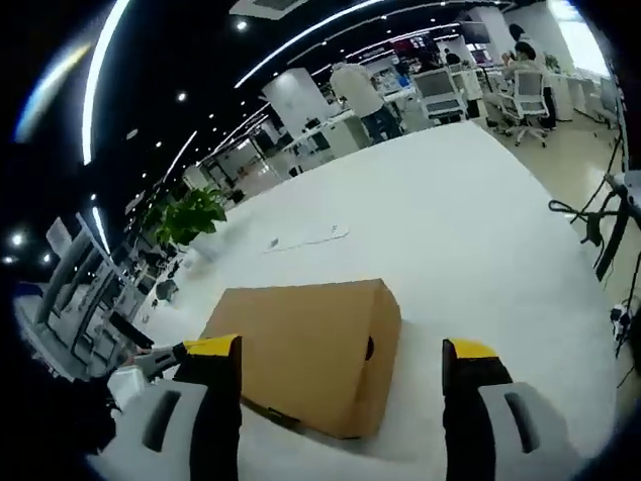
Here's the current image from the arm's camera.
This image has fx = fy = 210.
- spatial distance pixel [372, 183] to pixel [336, 154] (centimeters): 287.0
- farther from lens, pixel [331, 258] or pixel [336, 154]: pixel [336, 154]
- nearer the camera, pixel [416, 394] or pixel [472, 346]: pixel [472, 346]
- Euclidean distance pixel [331, 258] to pixel [463, 185] (centimeters): 32.9
